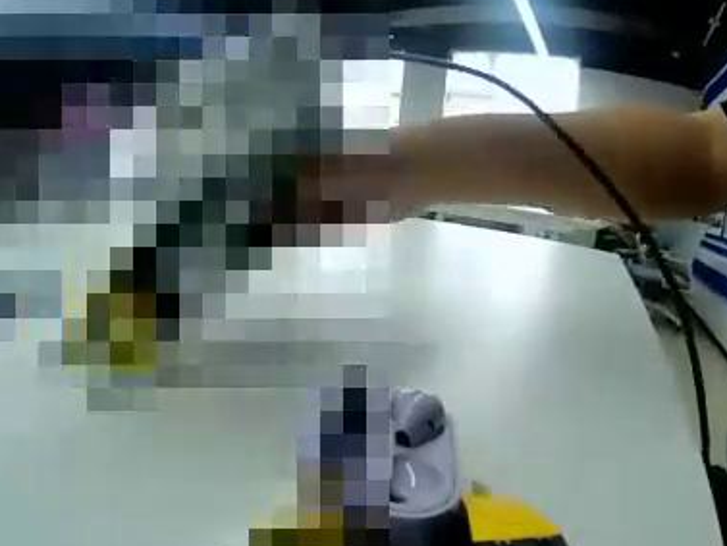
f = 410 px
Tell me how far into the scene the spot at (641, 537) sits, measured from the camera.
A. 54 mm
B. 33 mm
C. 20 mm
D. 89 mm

D. 89 mm

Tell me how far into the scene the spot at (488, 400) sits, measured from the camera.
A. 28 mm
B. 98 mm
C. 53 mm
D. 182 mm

D. 182 mm

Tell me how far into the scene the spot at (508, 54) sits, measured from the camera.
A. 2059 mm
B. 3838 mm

B. 3838 mm

